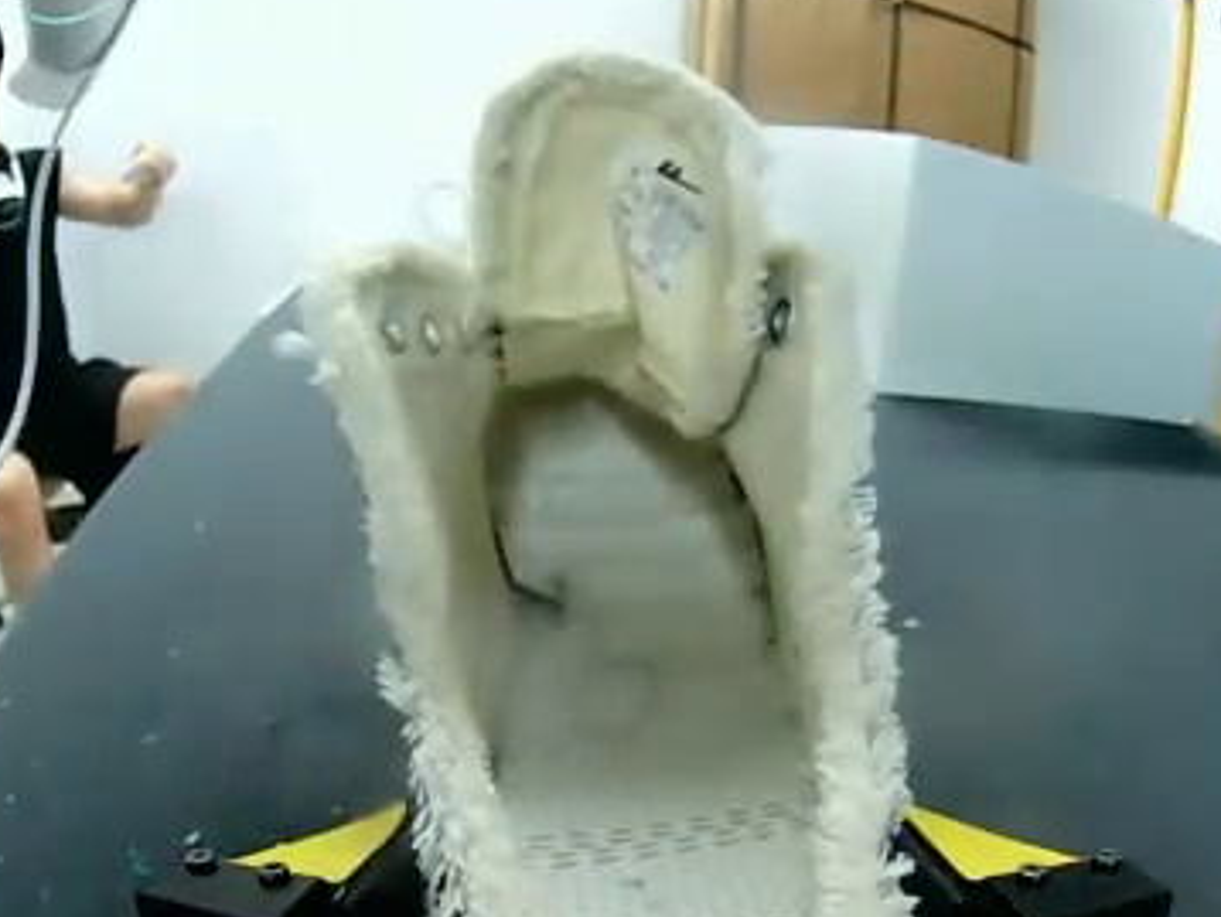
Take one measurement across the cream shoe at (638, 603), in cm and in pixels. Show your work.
Actual size: about 7.2 cm
Edges: (390, 647), (877, 562)
Size in pixels = sqrt((877 - 390)^2 + (647 - 562)^2) = 494 px
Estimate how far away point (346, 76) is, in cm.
113.6
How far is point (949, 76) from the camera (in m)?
1.232
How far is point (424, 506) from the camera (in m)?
0.103
